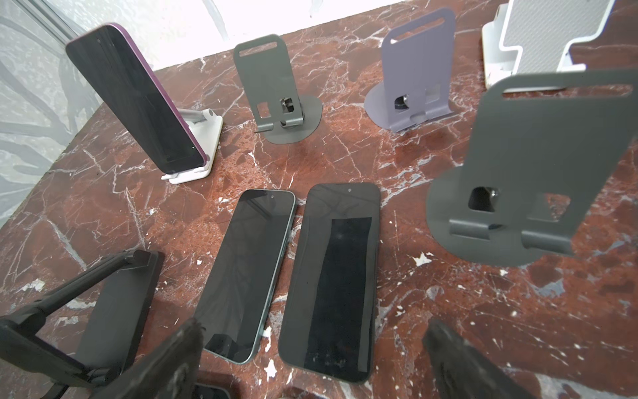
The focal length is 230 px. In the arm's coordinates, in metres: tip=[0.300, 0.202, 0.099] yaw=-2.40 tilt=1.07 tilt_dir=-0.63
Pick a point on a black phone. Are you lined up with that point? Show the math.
Black phone: pixel (326, 338)
Where the gripper would land if lowered straight down: (347, 339)
Gap right in the picture ≈ -0.015 m
Gap up in the picture ≈ 0.001 m
Picture right, in the arm's axes = (cos(yaw), sin(yaw)) = (cos(-2.40), sin(-2.40)) = (-0.737, -0.675)
Picture up, in the arm's axes = (-sin(yaw), cos(yaw)) = (0.675, -0.737)
Move = gap right × picture right + gap up × picture up = -0.015 × (-0.737, -0.675) + 0.001 × (0.675, -0.737) = (0.012, 0.009) m
Goal = tip + move = (0.300, 0.202) + (0.012, 0.009) = (0.312, 0.211) m
Distance to move = √(0.012² + 0.009²) = 0.015 m
Lined up (within 0.02 m)? 0.015 < 0.02, so yes
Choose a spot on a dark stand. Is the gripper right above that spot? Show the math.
Dark stand: pixel (105, 353)
Where the gripper would land if lowered straight down: (347, 339)
Gap right in the picture ≈ -0.240 m
Gap up in the picture ≈ -0.007 m
Picture right, in the arm's axes = (cos(yaw), sin(yaw)) = (cos(-2.40), sin(-2.40)) = (-0.737, -0.675)
Picture up, in the arm's axes = (-sin(yaw), cos(yaw)) = (0.675, -0.737)
Move = gap right × picture right + gap up × picture up = -0.240 × (-0.737, -0.675) + (-0.007) × (0.675, -0.737) = (0.172, 0.167) m
Goal = tip + move = (0.300, 0.202) + (0.172, 0.167) = (0.472, 0.369) m
Distance to move = √(0.172² + 0.167²) = 0.240 m
Lined up (within 0.02 m)? 0.240 ≥ 0.02, so no
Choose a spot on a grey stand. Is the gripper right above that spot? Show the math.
Grey stand: pixel (291, 119)
Where the gripper would land if lowered straight down: (347, 339)
Gap right in the picture ≈ -0.039 m
Gap up in the picture ≈ 0.204 m
Picture right, in the arm's axes = (cos(yaw), sin(yaw)) = (cos(-2.40), sin(-2.40)) = (-0.737, -0.675)
Picture up, in the arm's axes = (-sin(yaw), cos(yaw)) = (0.675, -0.737)
Move = gap right × picture right + gap up × picture up = -0.039 × (-0.737, -0.675) + 0.204 × (0.675, -0.737) = (0.166, -0.124) m
Goal = tip + move = (0.300, 0.202) + (0.166, -0.124) = (0.466, 0.078) m
Distance to move = √(0.166² + (-0.124)²) = 0.207 m
Lined up (within 0.02 m)? 0.207 ≥ 0.02, so no
